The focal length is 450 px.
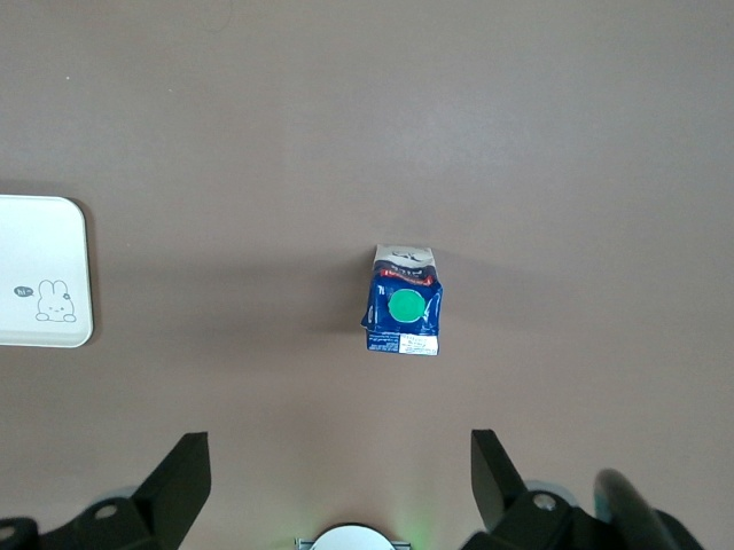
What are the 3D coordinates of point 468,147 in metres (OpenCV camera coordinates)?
(0.132, -0.174, 0.593)

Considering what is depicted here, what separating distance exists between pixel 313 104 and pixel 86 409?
576 millimetres

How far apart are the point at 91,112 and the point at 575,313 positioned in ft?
2.386

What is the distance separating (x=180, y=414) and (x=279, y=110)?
47.4 cm

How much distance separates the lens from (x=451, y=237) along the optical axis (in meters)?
0.617

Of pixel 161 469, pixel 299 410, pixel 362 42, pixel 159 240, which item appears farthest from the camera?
pixel 299 410

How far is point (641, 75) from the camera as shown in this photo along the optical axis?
0.569 meters

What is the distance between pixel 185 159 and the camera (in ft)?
1.986

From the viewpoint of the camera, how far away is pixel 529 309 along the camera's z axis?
2.078 ft

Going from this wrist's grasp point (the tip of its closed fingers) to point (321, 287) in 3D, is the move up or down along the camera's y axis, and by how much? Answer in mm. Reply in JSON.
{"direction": "up", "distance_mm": 45}

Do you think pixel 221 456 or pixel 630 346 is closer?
pixel 630 346

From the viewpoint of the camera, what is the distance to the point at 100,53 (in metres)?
0.581

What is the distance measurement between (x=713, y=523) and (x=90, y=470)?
99.1cm

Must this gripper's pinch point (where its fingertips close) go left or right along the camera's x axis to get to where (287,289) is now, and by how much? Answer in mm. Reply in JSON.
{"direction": "left", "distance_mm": 107}

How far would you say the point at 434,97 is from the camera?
0.582m

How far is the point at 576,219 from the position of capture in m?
0.607

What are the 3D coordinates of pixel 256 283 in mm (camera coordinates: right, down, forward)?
(-162, 10, 636)

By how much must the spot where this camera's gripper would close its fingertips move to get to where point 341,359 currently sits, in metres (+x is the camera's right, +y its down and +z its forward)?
(-0.031, 0.062, 0.491)

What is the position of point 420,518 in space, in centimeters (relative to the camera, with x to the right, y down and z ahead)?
(8.1, 38.7, 70.4)

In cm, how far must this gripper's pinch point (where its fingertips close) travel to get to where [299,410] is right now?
53.7

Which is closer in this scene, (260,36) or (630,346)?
(260,36)

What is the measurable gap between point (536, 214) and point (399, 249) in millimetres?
198

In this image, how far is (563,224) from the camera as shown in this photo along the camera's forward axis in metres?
0.609

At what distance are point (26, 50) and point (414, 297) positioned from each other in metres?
0.610

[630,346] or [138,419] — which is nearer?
[630,346]

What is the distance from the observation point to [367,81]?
58.0 cm

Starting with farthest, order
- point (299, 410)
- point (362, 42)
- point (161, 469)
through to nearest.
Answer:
point (299, 410) → point (362, 42) → point (161, 469)
